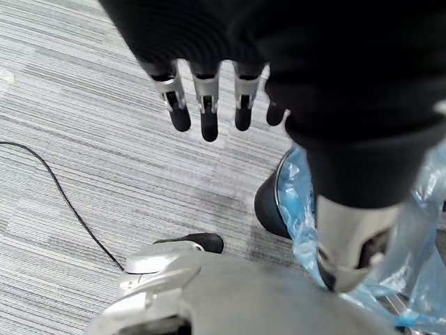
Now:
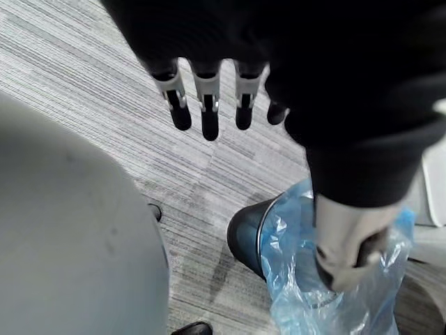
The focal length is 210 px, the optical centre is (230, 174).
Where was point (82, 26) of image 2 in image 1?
[95, 43]
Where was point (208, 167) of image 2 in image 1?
[225, 147]
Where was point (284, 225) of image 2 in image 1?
[296, 170]
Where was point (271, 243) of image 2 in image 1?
[286, 191]
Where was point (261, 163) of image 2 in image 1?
[279, 134]
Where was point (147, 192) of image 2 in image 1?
[172, 178]
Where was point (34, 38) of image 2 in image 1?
[58, 62]
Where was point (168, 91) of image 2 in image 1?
on the gripper
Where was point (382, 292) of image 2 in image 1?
[424, 229]
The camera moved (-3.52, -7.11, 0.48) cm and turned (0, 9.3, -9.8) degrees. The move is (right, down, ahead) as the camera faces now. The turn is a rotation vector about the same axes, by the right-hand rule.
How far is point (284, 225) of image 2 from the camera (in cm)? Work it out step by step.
Match in image 1: (296, 170)
Lens distortion: small
Without the rotation = (296, 170) rotated by (0, -9.3, 9.8) degrees = (260, 178)
Shift in y = 178 - 225 = -47 px
Pixels from centre = 178 - 174 = 4 px
Depth = (focal length * move down - pixels from centre * move ahead) / shift = (210 * (-7.11) - 4 * 0.48) / (-47) = (-1493.1 - 1.92) / (-47) = -1495.02 / (-47) = 31.8 cm
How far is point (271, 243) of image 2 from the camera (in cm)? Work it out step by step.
Match in image 1: (286, 191)
Lens distortion: small
Without the rotation = (286, 191) rotated by (0, -9.3, 9.8) degrees = (247, 197)
Shift in y = 197 - 243 = -46 px
Pixels from centre = 197 - 174 = 23 px
Depth = (focal length * move down - pixels from centre * move ahead) / shift = (210 * (-7.11) - 23 * 0.48) / (-46) = (-1493.1 - 11.04) / (-46) = -1504.14 / (-46) = 32.7 cm
